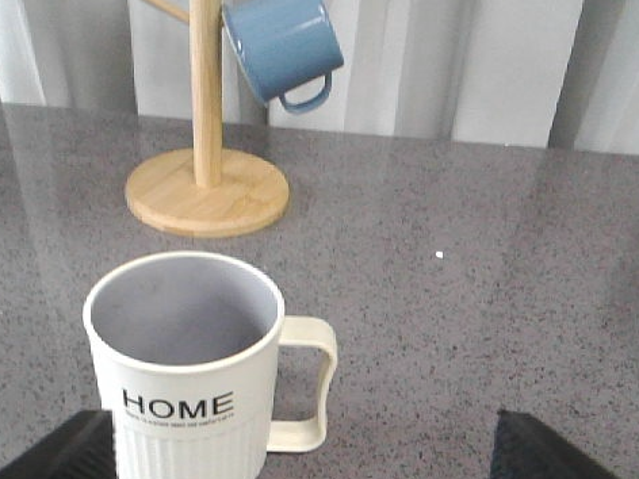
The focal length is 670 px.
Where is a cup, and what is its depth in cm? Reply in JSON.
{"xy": [186, 326], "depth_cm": 33.6}
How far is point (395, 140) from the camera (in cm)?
66.3
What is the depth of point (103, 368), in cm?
26.7
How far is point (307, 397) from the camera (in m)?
0.379
